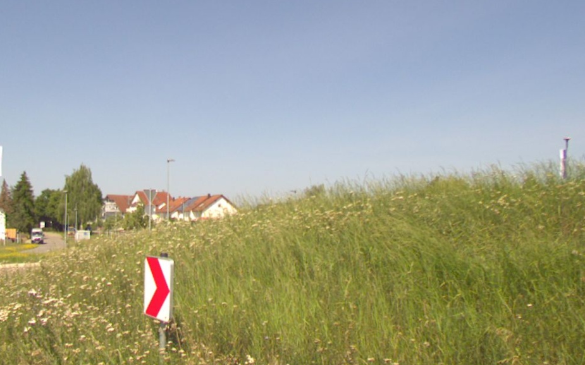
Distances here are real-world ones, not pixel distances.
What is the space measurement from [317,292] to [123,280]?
3.45m

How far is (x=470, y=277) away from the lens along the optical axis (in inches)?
212

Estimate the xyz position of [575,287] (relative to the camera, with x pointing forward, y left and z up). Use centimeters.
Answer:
(514, -204, -77)

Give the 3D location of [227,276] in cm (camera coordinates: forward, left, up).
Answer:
(580, 60, -84)

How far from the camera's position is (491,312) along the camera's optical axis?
504cm

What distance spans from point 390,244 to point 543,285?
1.22 m

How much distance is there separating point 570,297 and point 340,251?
74.3 inches

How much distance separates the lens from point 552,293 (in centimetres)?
487

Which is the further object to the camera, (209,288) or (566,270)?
(209,288)

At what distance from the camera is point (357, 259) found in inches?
234

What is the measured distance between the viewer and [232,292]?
229 inches

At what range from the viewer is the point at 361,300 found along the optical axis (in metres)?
5.21

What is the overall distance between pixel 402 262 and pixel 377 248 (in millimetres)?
699

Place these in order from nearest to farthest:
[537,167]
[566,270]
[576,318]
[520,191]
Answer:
1. [576,318]
2. [566,270]
3. [520,191]
4. [537,167]

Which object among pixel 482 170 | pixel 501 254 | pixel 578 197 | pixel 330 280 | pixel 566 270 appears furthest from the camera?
pixel 482 170

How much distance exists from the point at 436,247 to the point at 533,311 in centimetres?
89

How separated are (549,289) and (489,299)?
1.47 feet

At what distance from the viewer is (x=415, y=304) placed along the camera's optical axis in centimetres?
505

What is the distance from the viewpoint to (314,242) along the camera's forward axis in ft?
22.7

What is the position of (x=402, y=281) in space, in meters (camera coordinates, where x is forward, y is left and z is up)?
(5.41, -0.87, -0.79)

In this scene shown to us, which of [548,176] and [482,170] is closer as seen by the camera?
[548,176]

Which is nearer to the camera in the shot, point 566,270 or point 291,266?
point 566,270

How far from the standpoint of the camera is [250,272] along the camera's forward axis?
640 centimetres
